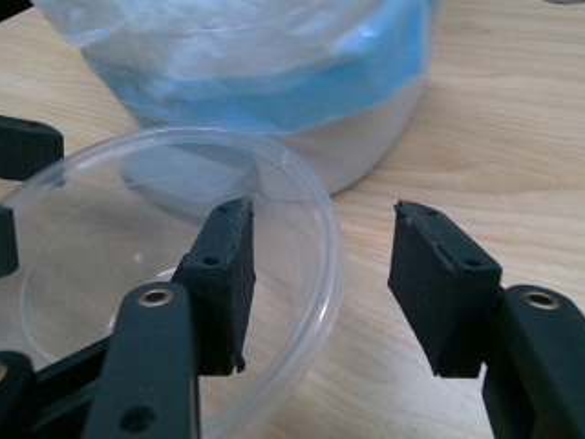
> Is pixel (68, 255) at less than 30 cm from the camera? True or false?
true
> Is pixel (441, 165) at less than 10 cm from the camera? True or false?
false
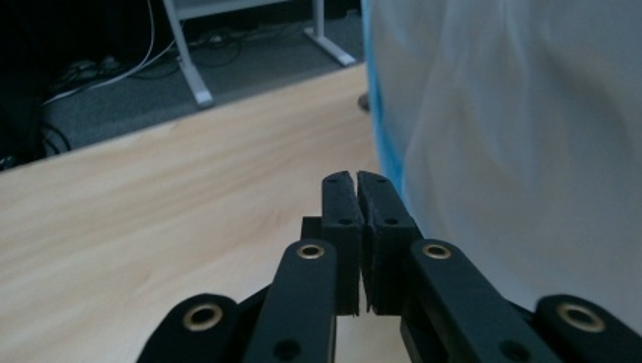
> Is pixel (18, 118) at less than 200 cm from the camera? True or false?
true
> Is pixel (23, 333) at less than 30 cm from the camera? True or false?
true
